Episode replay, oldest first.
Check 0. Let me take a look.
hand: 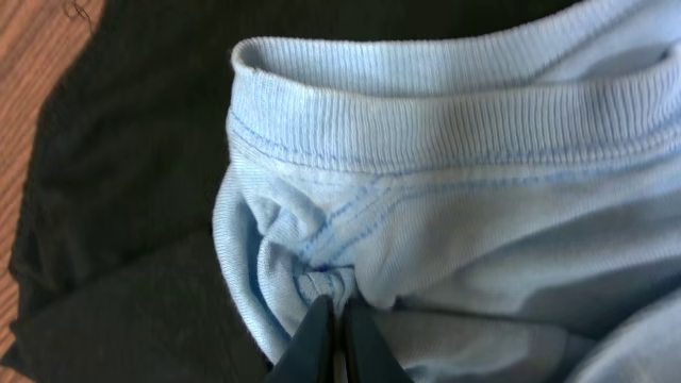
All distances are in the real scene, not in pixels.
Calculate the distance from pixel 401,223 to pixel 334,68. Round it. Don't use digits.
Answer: Four centimetres.
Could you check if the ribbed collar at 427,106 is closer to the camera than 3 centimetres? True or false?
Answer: False.
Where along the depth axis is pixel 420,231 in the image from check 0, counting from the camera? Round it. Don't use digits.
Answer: Nine centimetres.
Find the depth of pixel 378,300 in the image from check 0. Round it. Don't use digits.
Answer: Nine centimetres.
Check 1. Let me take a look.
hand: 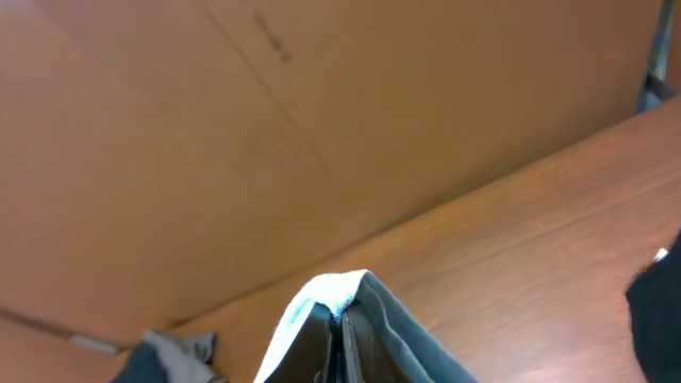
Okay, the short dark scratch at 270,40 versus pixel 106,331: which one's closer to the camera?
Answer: The short dark scratch at 270,40.
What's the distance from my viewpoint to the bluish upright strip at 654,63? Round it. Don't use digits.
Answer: Sixty-seven centimetres.
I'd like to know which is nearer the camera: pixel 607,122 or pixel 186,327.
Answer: Pixel 607,122.
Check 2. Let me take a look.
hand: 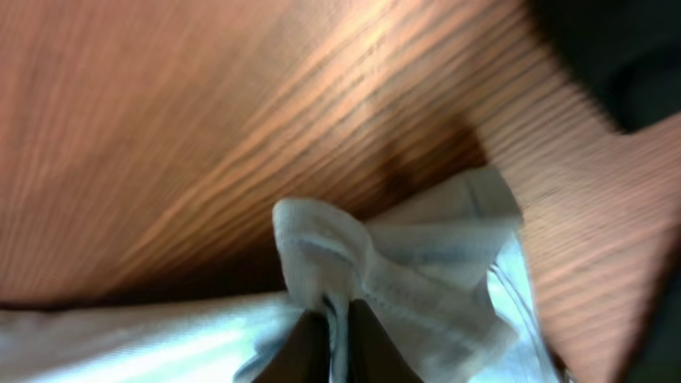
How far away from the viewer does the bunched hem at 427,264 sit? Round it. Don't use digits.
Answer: Seventeen centimetres.
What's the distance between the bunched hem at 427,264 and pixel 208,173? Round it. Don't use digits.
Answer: Fourteen centimetres.
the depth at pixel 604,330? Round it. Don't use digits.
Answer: Nineteen centimetres.
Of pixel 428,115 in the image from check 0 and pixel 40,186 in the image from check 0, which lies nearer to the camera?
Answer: Pixel 428,115 in the image from check 0.
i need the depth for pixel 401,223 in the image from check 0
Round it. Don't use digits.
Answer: Nine centimetres.
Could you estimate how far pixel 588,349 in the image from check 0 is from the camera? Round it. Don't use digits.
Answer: Nine centimetres.
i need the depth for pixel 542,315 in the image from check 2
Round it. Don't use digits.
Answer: Twenty centimetres.
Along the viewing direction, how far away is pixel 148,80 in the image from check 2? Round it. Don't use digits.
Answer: Nineteen centimetres.
